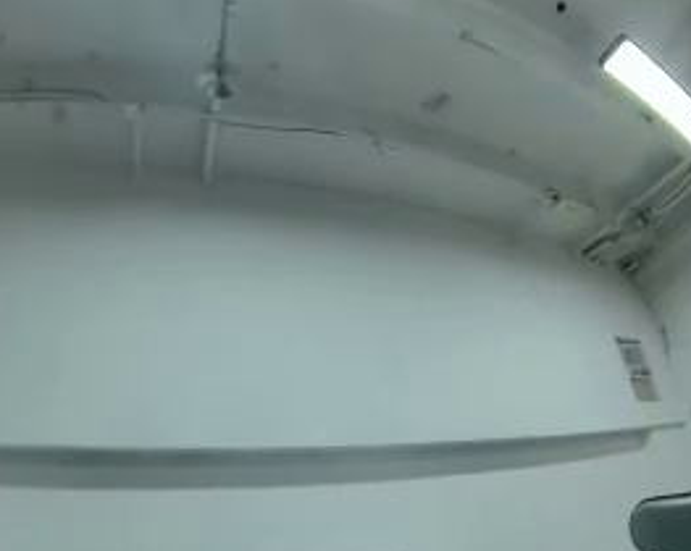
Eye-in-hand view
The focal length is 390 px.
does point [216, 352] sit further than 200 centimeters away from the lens No.
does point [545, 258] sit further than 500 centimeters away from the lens No.
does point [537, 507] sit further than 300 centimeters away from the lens No.
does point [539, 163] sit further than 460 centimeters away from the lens No.
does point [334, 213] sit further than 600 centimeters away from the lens No.
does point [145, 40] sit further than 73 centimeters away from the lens Yes.
